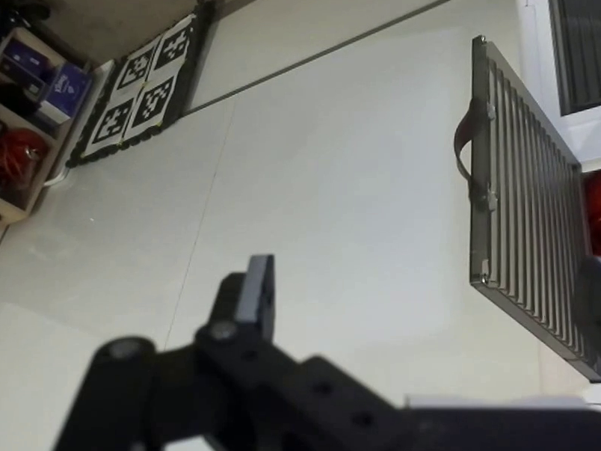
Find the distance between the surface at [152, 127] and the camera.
Roughly 180 cm.
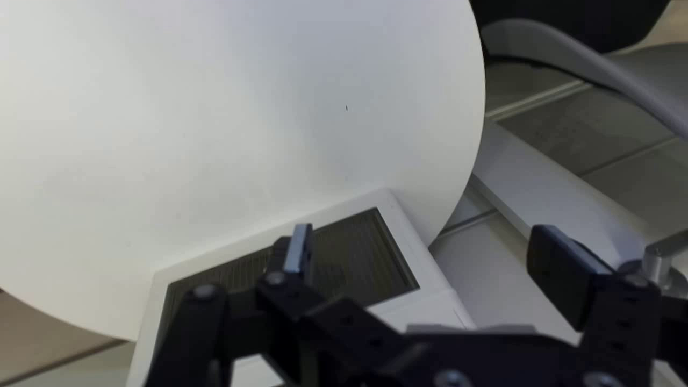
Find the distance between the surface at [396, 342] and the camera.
Roughly 9 cm.
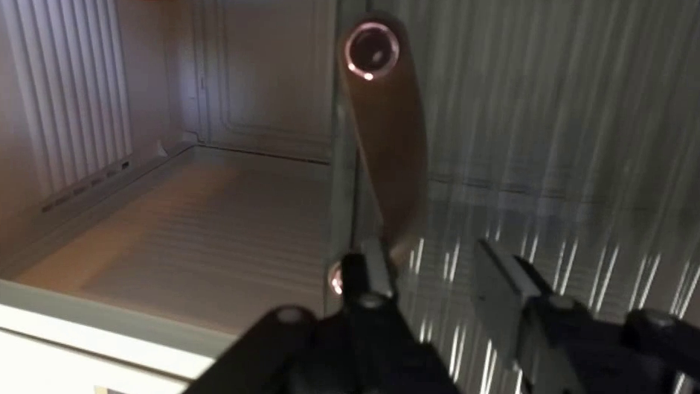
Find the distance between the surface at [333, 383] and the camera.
Roughly 12 cm.
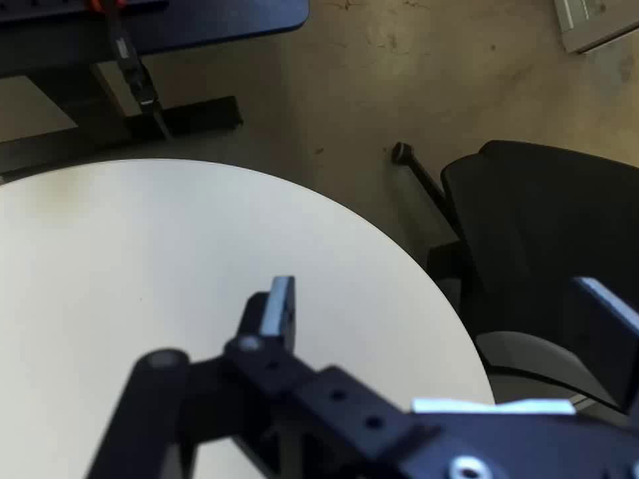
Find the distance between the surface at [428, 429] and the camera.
Roughly 8 cm.
